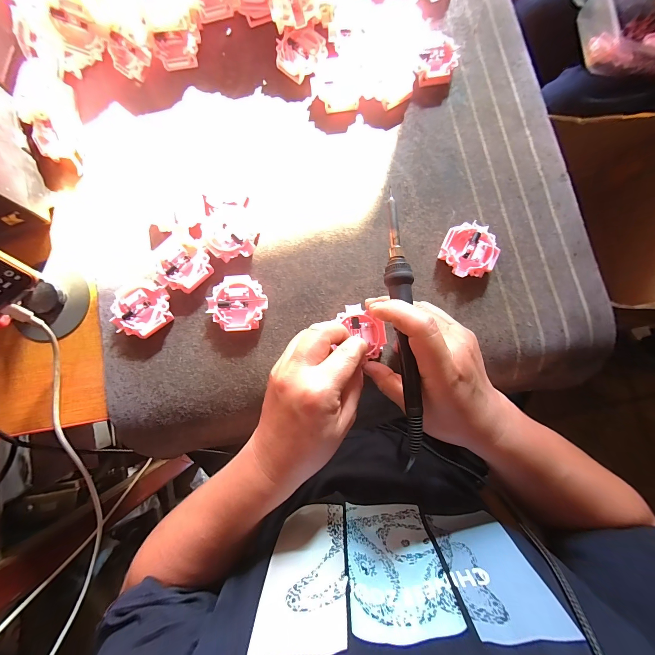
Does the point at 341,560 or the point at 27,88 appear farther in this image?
the point at 27,88

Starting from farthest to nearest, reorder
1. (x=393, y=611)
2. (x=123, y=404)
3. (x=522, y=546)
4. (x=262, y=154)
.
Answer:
(x=262, y=154) → (x=123, y=404) → (x=522, y=546) → (x=393, y=611)

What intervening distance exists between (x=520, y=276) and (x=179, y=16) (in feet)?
1.426

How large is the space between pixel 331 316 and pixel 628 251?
2.490ft

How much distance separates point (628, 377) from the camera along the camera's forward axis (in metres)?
0.871

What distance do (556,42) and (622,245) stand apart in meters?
0.440

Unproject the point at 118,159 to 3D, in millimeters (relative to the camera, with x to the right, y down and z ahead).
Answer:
(-224, -180, 297)

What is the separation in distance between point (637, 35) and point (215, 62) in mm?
791

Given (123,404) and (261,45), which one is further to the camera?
(261,45)

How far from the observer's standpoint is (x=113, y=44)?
0.292 metres

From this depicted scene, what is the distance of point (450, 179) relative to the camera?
292 millimetres

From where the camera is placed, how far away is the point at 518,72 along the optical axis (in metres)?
0.310

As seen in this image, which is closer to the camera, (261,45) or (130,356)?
(130,356)

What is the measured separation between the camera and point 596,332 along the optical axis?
0.899 ft

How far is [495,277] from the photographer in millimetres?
279

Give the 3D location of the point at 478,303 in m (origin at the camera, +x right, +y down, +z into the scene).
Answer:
(0.150, -0.024, 0.275)

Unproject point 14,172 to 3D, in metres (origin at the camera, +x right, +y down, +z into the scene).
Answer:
(-0.295, -0.146, 0.261)

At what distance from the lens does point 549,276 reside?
10.96 inches

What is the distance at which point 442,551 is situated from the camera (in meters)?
0.233

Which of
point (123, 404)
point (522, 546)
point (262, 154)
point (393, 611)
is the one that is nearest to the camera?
point (393, 611)

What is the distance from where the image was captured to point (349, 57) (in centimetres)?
30.0

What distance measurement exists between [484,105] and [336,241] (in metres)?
0.227

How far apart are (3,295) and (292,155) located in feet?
0.931
